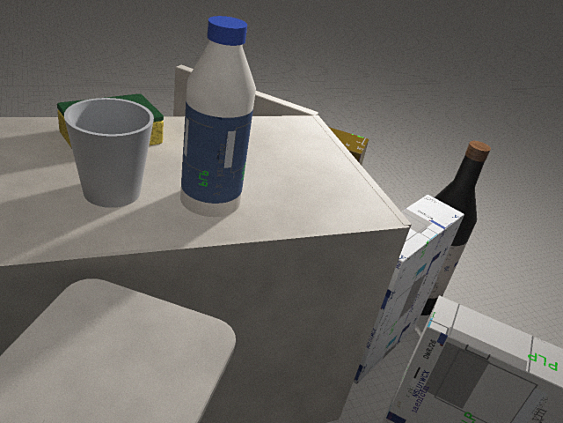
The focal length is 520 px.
[INFO] the bottle at pixel [217, 122] distance from viewpoint: 420 millimeters
[INFO] closest to lens, pixel [149, 187] or the cup at pixel [109, 154]: the cup at pixel [109, 154]
[INFO] pixel [101, 229] distance to camera: 435 millimeters
[INFO] pixel [366, 132] observed depth: 1438 millimeters
[INFO] pixel [269, 101] depth (from camera): 713 millimeters
[INFO] viewer distance to pixel [244, 419]: 613 millimeters
